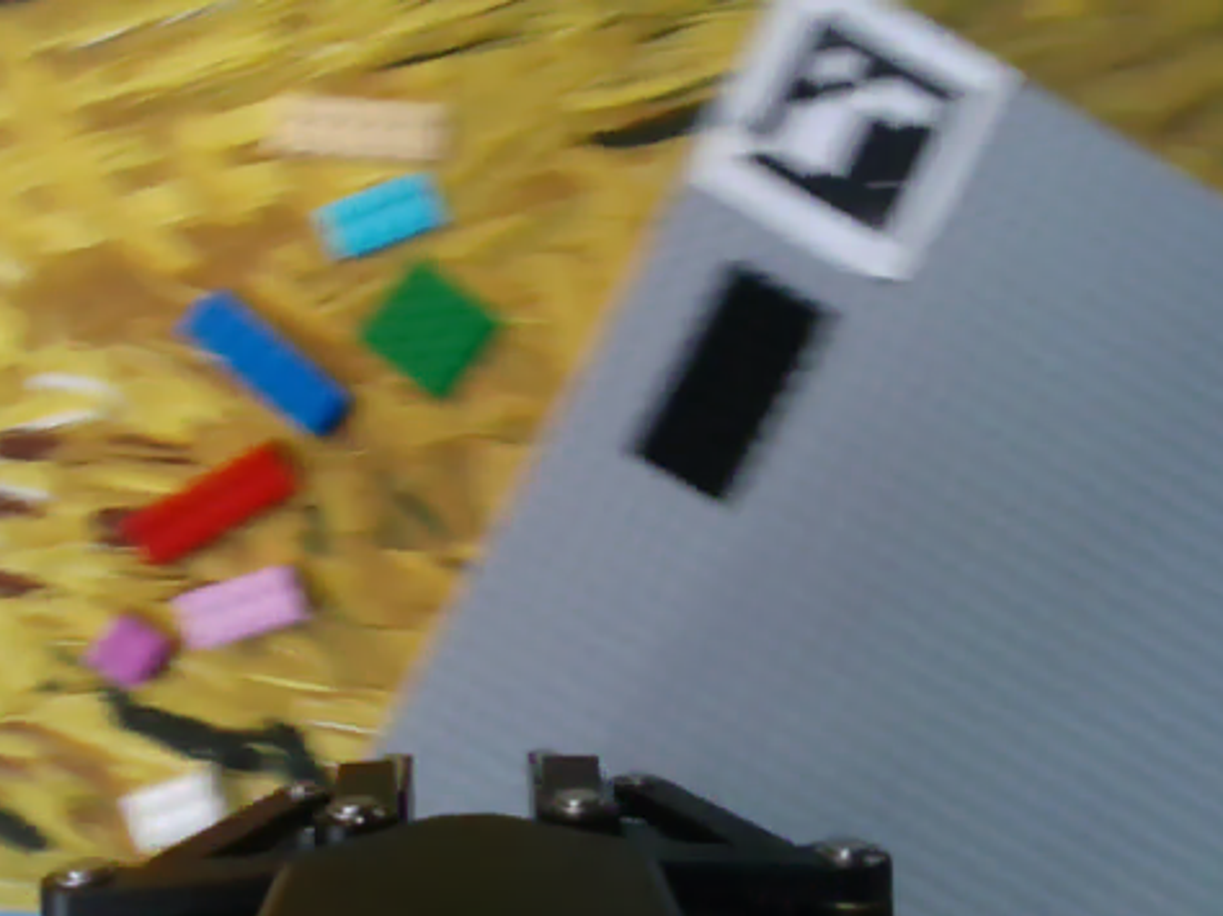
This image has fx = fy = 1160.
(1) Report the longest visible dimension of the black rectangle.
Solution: 62 mm.
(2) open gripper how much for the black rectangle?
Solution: 29 mm.
